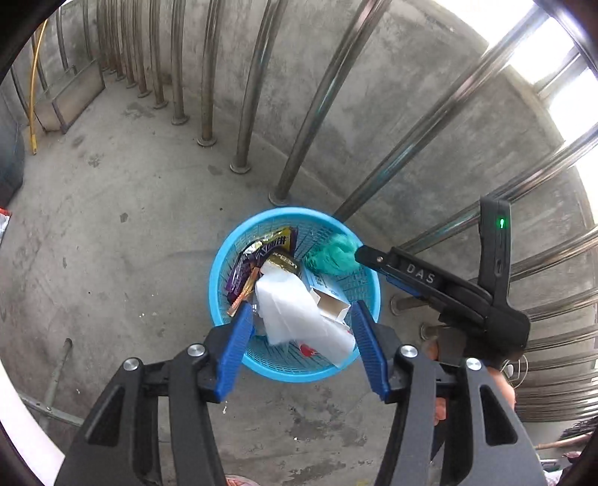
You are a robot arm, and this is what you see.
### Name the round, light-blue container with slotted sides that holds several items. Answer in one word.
Basket

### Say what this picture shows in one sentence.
A gripper with two blue-tipped fingers is held over a light-blue plastic basket of assorted items on a grey concrete floor beside metal bars.

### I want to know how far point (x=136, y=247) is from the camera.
18.2 in

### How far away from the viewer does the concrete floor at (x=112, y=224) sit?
17.8 in

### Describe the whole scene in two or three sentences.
A wide-angle view looks down at a grey concrete floor, where a round blue basket holds shiny wrappers, a crumpled white item, a small box and something teal. Upright metal bars curve around the space in front of a concrete wall. Two black gripper fingers with blue tips reach in from the bottom, and a hand is visible at the right behind a black device.

